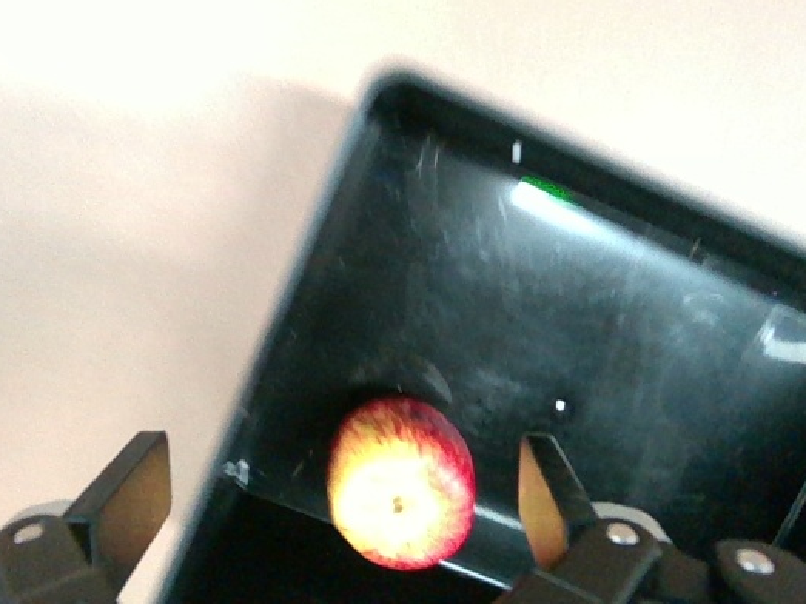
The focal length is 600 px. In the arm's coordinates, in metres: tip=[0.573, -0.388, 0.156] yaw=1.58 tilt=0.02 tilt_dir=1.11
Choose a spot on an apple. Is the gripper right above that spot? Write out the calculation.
Apple: at (399, 484)
Spot straight below the gripper: (357, 328)
Gap right in the image ≈ 0.019 m
Gap up in the image ≈ -0.054 m
Image right, in the arm's axes = (cos(yaw), sin(yaw)) = (cos(1.58), sin(1.58)) = (-0.009, 1.000)
Image up, in the arm's axes = (-sin(yaw), cos(yaw)) = (-1.000, -0.009)
Move = gap right × image right + gap up × image up = 0.019 × (-0.009, 1.000) + (-0.054) × (-1.000, -0.009) = (0.054, 0.019) m
Target = tip + move = (0.573, -0.388) + (0.054, 0.019) = (0.627, -0.369) m
Length of the move = √(0.054² + 0.019²) = 0.057 m
Lined up (within 0.02 m)? 0.057 ≥ 0.02, so no
